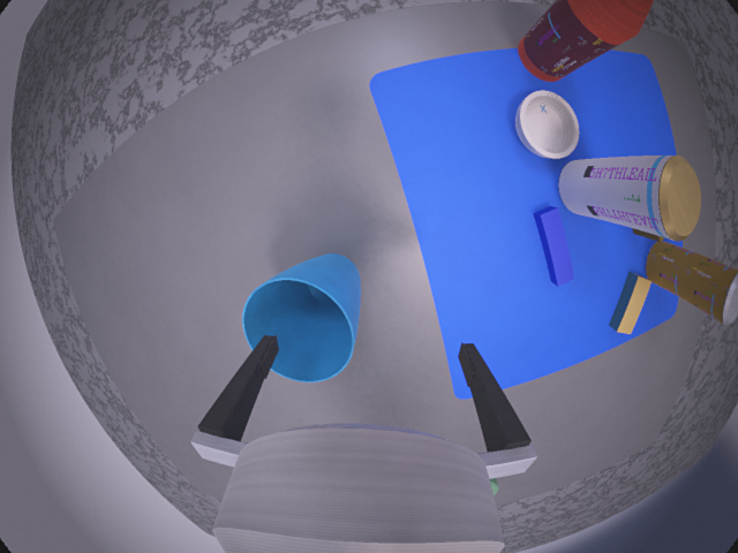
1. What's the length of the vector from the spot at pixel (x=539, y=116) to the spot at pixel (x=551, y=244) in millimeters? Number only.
118
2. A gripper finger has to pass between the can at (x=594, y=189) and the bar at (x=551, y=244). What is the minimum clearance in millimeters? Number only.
13
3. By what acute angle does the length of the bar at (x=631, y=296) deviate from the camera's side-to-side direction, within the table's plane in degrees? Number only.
80
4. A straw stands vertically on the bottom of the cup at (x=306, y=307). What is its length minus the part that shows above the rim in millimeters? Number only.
102
